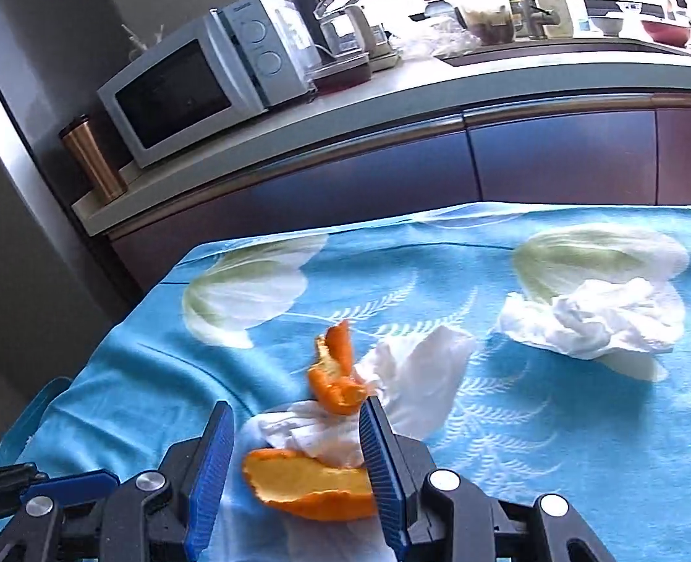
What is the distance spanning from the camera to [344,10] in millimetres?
790

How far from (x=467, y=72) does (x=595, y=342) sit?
0.466m

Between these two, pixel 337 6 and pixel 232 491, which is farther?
pixel 337 6

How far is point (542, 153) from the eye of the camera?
1.627 feet

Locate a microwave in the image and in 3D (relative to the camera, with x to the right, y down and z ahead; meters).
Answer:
(192,80), at (-0.297, -0.424, 0.662)

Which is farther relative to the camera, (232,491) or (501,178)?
(501,178)

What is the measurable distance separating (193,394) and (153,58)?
2.418ft

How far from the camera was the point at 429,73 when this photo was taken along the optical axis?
0.560 meters

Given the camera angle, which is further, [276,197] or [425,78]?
[276,197]

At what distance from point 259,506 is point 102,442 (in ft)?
0.524

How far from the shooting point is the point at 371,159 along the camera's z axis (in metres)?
0.551

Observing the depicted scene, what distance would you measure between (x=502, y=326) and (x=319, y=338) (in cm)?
11.3

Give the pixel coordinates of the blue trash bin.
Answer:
[36, 414]

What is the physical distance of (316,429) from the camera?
0.174 metres

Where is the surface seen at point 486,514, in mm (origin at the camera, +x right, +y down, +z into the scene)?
(31, 47, 65)

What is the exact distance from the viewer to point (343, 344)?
0.217 meters

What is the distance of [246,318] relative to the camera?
12.06 inches

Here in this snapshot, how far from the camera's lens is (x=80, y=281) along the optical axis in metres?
0.664

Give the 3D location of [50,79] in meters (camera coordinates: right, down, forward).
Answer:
(-0.666, -0.510, 0.604)
